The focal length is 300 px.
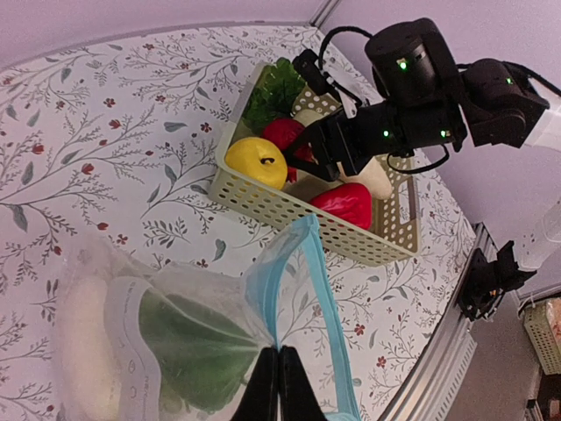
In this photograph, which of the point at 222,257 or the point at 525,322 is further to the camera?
the point at 525,322

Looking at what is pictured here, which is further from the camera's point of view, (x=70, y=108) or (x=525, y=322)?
(x=525, y=322)

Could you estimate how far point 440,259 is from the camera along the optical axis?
20.70 inches

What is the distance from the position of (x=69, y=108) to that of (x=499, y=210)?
93.9 cm

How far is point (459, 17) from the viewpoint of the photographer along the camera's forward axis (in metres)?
0.509

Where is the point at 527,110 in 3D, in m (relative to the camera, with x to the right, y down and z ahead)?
(0.221, -0.085, 0.192)

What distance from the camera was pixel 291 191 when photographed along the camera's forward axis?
41.8cm

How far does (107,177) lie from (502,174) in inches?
32.37

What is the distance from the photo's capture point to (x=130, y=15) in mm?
399

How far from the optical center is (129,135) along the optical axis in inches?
13.47

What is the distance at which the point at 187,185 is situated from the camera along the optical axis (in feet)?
1.154

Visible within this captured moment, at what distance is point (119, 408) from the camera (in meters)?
0.199

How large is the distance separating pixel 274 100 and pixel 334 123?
0.151 m

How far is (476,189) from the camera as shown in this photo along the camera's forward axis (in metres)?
0.675

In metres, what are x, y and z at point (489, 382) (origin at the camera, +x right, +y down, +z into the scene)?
(0.456, 0.379, 0.453)

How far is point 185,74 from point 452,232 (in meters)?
0.622

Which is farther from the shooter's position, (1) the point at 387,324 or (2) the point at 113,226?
(1) the point at 387,324

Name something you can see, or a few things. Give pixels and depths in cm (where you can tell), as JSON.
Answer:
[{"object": "zip-top bag", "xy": [149, 324], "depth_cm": 24.7}, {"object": "lattice basket", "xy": [289, 215]}]
